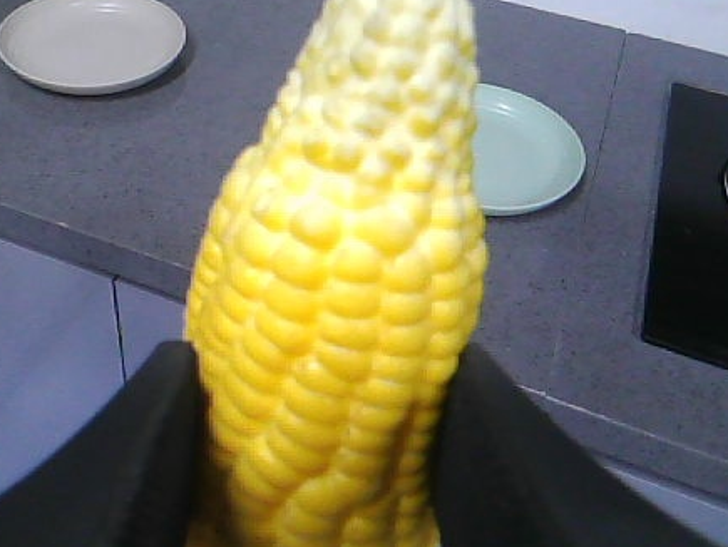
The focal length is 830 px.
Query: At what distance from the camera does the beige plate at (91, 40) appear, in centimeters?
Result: The camera is 88.8 centimeters from the beige plate at (91, 40).
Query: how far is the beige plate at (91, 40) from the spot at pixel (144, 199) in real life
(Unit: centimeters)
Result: Around 26.7 centimeters.
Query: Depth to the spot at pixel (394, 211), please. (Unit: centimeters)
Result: It's 9.9 centimeters away.
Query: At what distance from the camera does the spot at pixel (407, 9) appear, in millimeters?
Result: I'd say 95 millimeters.
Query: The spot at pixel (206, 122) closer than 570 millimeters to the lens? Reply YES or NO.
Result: NO
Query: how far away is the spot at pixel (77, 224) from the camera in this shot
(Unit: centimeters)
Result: Roughly 70.8 centimeters from the viewpoint.
